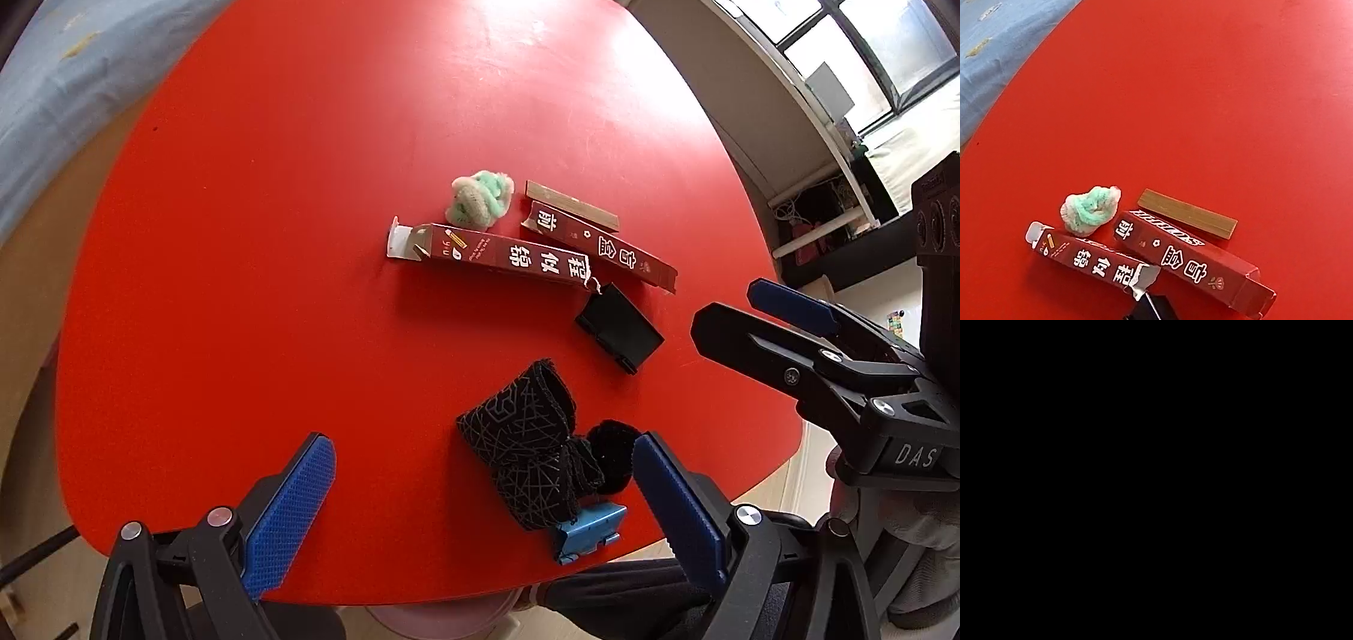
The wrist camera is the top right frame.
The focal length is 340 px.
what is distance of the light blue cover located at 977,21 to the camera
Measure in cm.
Approx. 87.6 cm.

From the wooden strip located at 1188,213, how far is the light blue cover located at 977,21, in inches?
Approx. 39.6 in.

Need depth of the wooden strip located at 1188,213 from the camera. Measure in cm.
Approx. 18.6 cm.

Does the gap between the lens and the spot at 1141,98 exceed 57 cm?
No.

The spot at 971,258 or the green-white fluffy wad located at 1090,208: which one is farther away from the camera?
The spot at 971,258.

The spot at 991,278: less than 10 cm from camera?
No.

